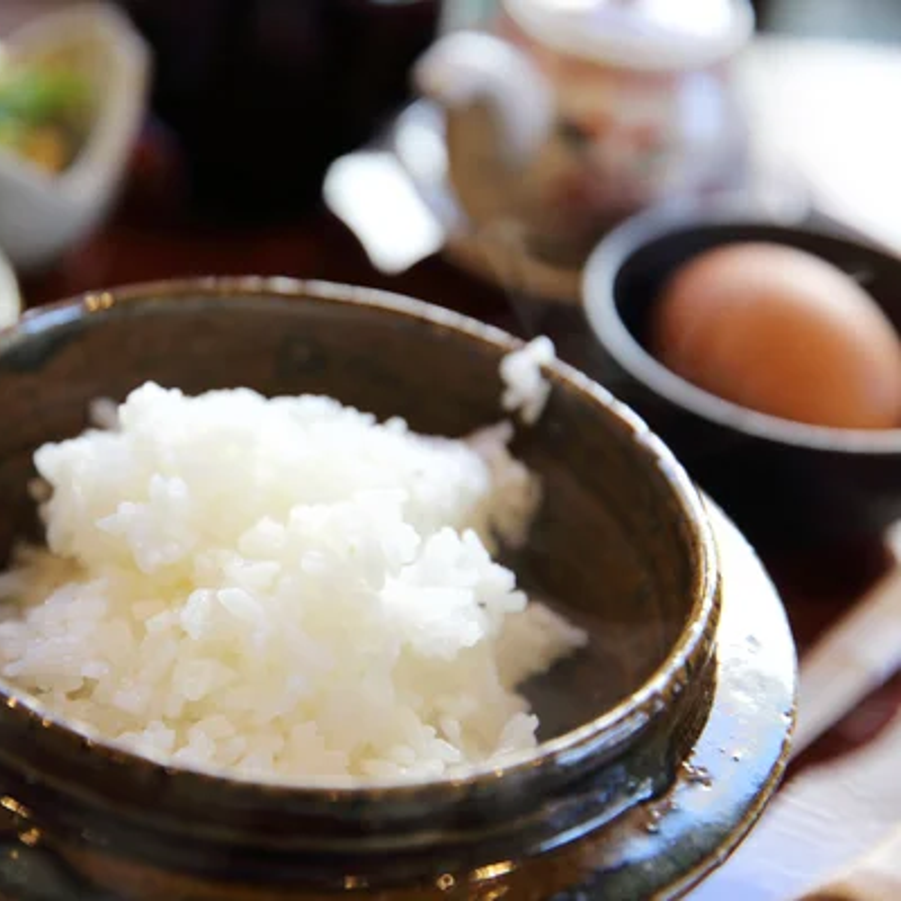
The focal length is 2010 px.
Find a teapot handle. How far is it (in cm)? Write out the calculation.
Pixel: (489, 84)
Edges: (429, 48), (548, 129)
Apparent size = sqrt((548 - 429)**2 + (129 - 48)**2) = 144 px
Real size ~ 3.5 cm
Distance = focal length * real size / apparent size = 2010 * 3.5 / 144 = 48.9 cm
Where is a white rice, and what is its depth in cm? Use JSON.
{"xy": [275, 589], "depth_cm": 32.4}
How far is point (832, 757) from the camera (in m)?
0.38
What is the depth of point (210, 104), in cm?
52.0
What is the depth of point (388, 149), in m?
0.56
